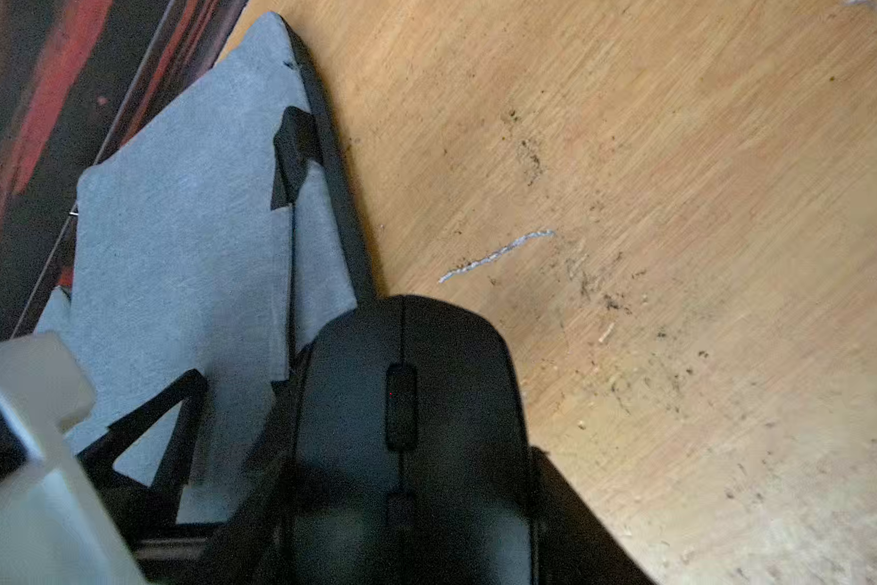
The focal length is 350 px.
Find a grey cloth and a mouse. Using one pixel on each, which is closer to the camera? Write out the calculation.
Grey cloth: at (199, 269), depth ≈ 25.8 cm
Mouse: at (413, 485), depth ≈ 7.2 cm
Depths: 7.2 < 25.8
Answer: mouse
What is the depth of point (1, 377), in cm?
10.6
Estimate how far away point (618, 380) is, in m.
0.152
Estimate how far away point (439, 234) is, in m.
0.202
